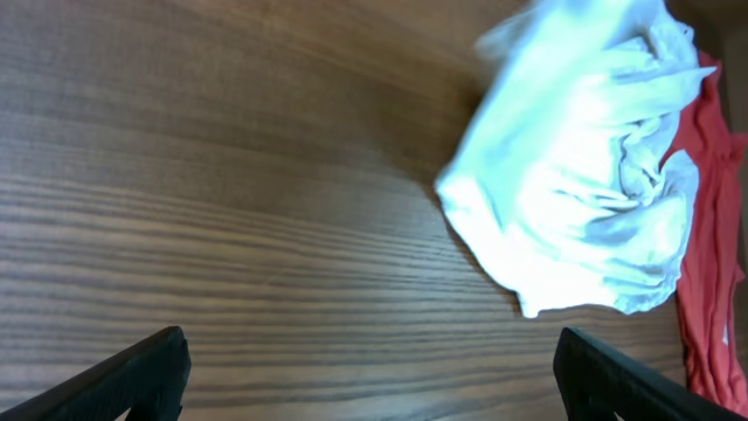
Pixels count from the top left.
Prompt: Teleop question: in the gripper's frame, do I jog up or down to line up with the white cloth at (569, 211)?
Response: down

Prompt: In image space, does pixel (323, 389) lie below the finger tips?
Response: yes

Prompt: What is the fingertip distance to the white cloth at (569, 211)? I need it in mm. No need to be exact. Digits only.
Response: 392

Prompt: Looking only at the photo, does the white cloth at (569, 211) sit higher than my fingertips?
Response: yes

